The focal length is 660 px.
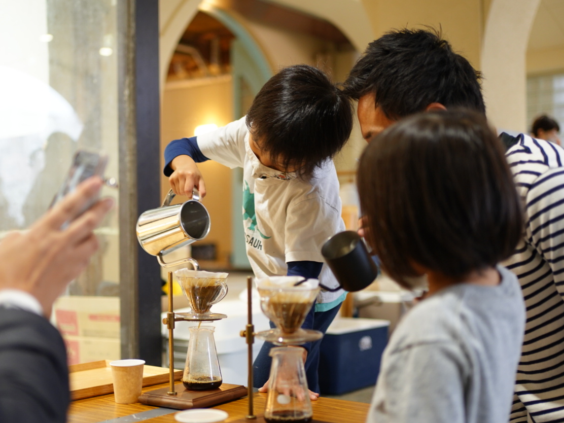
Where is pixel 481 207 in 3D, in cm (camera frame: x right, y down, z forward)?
(24, 0, 79)

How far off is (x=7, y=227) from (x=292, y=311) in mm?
1847

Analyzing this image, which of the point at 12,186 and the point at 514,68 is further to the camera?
the point at 514,68

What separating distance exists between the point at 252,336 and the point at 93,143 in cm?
192

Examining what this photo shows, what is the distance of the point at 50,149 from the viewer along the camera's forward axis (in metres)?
2.74

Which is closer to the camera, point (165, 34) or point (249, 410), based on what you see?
point (249, 410)

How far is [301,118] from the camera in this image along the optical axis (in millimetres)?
1531

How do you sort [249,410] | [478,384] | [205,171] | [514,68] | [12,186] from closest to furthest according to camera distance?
[478,384] < [249,410] < [12,186] < [514,68] < [205,171]

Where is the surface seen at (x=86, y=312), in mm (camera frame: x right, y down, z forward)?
(-852, 442, 2853)

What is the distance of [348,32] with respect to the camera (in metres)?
8.52

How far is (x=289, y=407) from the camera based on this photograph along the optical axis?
3.59ft

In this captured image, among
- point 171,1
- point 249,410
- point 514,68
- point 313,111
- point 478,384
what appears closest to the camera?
point 478,384

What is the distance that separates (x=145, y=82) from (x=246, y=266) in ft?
26.8

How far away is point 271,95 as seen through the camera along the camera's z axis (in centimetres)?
160

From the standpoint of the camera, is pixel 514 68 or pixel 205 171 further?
pixel 205 171

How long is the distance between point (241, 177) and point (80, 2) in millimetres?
7856

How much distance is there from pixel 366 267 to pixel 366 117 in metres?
0.37

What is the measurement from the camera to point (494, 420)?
784mm

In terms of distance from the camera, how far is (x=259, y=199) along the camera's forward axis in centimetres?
178

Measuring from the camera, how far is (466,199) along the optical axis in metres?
0.78

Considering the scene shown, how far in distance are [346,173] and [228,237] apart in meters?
6.67

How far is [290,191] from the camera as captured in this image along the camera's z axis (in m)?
1.68

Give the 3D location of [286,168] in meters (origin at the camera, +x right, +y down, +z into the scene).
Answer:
(0.01, -0.10, 1.61)
